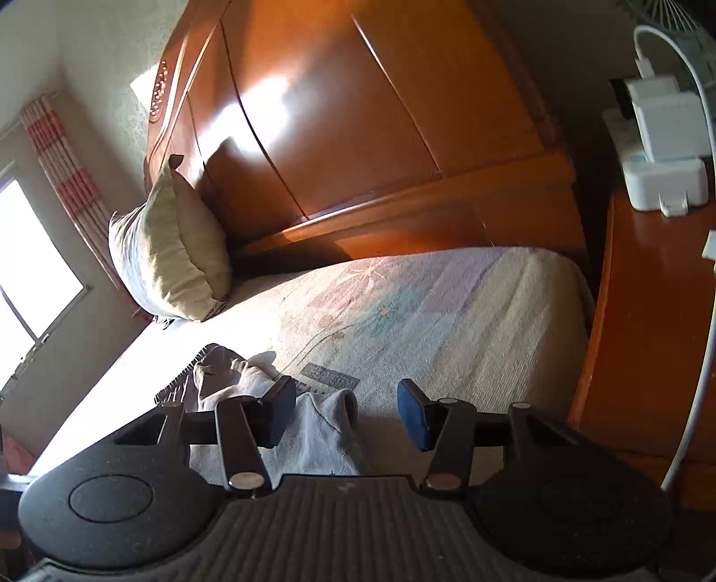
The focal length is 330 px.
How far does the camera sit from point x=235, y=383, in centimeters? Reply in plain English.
Point x=235, y=383 is at a depth of 31.2 cm.
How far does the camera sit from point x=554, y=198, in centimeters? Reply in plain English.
Point x=554, y=198 is at a depth of 20.8 cm.
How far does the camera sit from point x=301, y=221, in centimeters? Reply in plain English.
Point x=301, y=221 is at a depth of 49.6 cm.
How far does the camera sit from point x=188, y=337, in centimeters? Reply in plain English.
Point x=188, y=337 is at a depth of 67.3 cm.
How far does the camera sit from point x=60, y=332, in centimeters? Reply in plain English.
Point x=60, y=332 is at a depth of 184.5 cm.
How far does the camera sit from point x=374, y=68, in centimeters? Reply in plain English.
Point x=374, y=68 is at a depth of 23.9 cm.
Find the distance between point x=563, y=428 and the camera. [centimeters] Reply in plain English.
The camera sees point x=563, y=428 at a depth of 6.8 cm.
